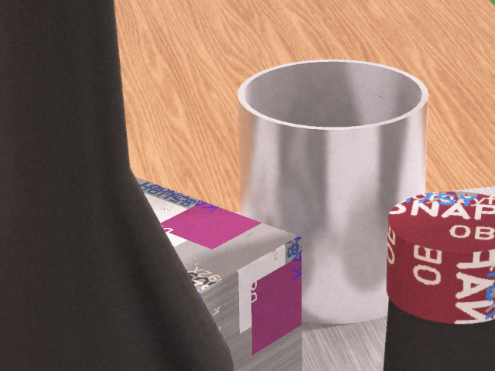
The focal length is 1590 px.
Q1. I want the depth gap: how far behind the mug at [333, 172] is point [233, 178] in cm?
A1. 205.2 cm.

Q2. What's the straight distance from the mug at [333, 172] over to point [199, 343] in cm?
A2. 37.6 cm.

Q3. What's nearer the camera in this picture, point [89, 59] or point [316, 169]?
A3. Point [89, 59].

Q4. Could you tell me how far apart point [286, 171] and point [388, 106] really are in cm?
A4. 8.8 cm.

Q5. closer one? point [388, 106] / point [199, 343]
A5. Point [199, 343].

